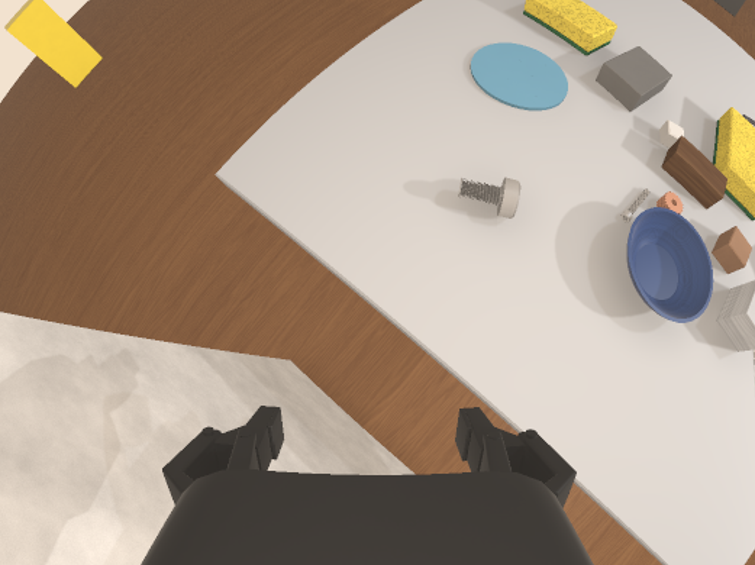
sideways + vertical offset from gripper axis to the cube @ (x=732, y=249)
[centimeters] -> I'd say 32 centimeters right and 9 centimeters up.
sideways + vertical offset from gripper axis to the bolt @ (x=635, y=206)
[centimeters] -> I'd say 23 centimeters right and 11 centimeters up.
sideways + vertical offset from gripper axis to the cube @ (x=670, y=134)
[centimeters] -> I'd say 29 centimeters right and 19 centimeters up.
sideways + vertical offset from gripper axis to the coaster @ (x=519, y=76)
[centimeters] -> I'd say 14 centimeters right and 24 centimeters up.
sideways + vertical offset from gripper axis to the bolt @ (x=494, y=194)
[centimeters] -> I'd say 9 centimeters right and 10 centimeters up.
